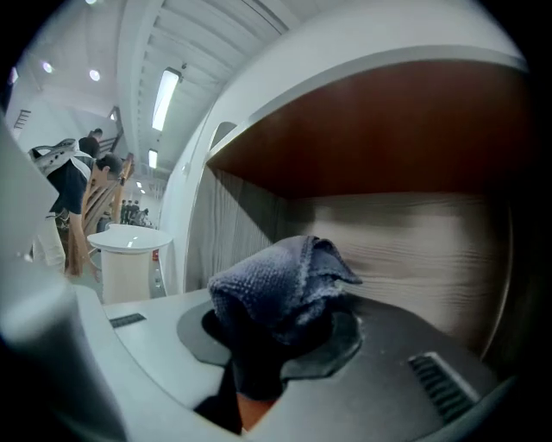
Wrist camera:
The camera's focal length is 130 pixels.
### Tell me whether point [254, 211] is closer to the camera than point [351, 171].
No

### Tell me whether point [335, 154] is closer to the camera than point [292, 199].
Yes

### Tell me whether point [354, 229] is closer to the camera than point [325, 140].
No

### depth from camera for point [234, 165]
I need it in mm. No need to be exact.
115 mm

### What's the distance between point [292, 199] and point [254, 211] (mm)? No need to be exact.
72 mm

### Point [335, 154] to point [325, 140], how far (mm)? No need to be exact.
17 mm

